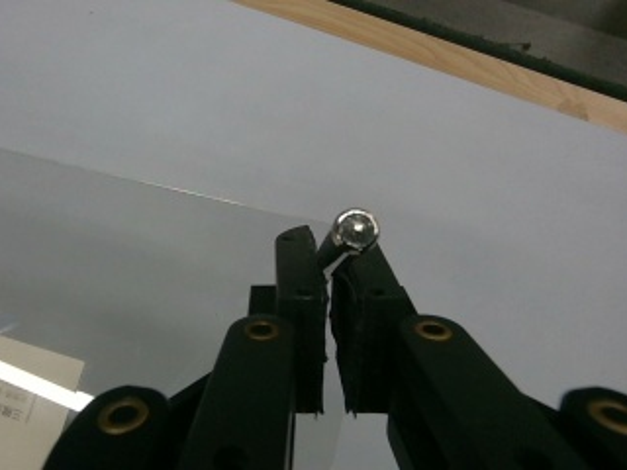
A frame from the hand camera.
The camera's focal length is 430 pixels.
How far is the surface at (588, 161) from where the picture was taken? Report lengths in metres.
Roughly 0.294 metres from the viewpoint.
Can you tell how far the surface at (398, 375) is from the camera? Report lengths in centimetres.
7.5 centimetres or so.
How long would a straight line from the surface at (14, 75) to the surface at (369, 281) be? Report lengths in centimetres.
That's roughly 30.3 centimetres.
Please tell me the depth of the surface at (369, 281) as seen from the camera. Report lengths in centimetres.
8.2 centimetres.
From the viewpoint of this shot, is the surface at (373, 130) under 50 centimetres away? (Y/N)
Y
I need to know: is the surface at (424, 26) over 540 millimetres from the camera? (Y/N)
Y
